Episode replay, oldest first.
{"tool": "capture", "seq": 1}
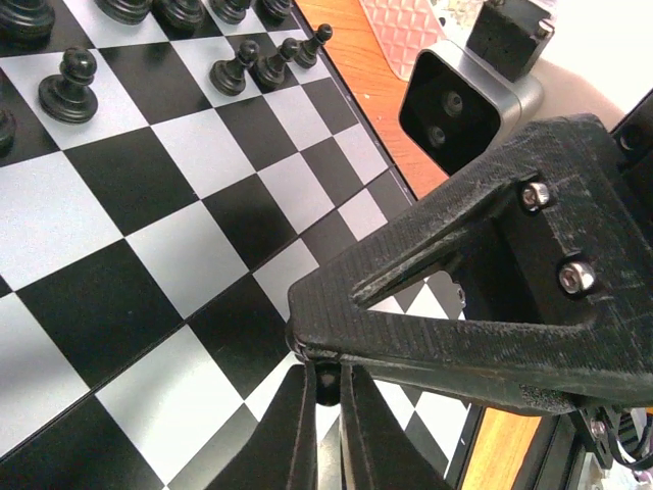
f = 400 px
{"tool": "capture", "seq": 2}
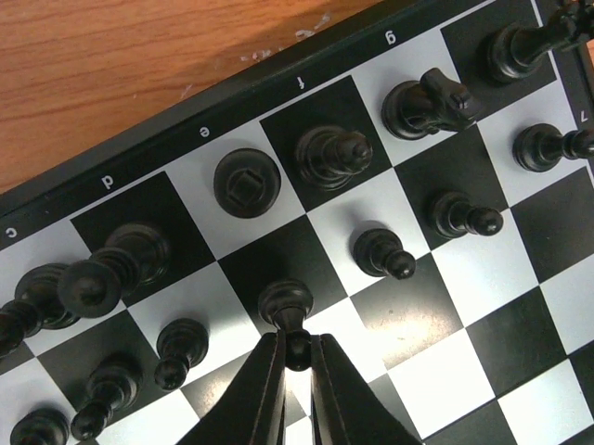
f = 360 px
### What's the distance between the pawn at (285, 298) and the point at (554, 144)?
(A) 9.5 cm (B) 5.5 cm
A

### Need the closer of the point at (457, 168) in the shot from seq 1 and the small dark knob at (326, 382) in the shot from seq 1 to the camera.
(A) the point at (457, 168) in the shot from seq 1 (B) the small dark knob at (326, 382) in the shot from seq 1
B

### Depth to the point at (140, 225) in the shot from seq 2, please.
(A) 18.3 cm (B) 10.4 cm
B

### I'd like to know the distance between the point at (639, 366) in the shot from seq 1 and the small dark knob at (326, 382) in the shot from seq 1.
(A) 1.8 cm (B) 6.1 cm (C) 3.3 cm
B

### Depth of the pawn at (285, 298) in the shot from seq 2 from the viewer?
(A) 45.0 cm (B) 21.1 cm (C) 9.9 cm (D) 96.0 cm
C

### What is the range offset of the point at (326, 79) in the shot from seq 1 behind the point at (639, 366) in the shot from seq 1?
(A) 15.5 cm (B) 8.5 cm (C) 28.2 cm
A

